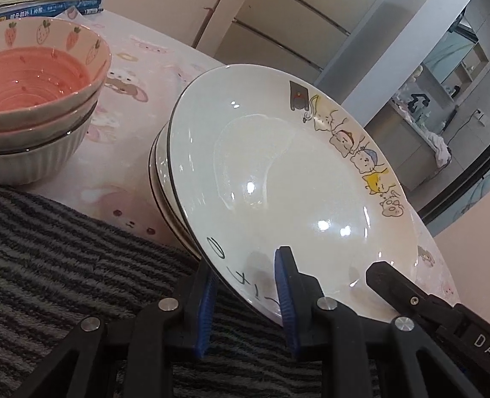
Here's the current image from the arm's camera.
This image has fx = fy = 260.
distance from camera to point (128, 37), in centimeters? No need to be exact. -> about 35 centimeters
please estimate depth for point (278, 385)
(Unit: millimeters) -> about 118 millimeters
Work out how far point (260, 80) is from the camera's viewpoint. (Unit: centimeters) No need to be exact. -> about 18 centimeters
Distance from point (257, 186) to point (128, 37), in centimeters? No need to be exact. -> about 39 centimeters
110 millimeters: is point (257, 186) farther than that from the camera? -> yes
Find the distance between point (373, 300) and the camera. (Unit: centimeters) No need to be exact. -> about 14 centimeters
